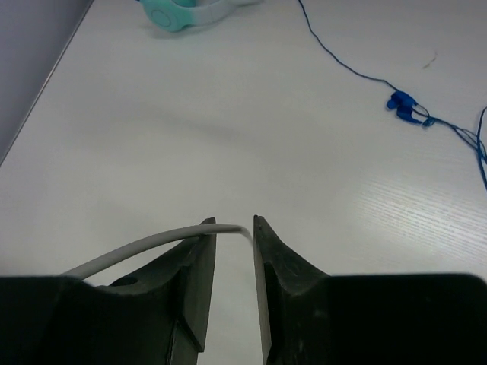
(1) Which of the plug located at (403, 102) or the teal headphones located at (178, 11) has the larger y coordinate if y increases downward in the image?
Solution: The plug.
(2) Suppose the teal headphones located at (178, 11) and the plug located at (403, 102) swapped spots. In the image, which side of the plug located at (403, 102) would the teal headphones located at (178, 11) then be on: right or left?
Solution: Right.
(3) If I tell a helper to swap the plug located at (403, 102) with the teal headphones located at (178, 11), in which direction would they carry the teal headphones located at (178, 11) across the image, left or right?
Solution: Right.
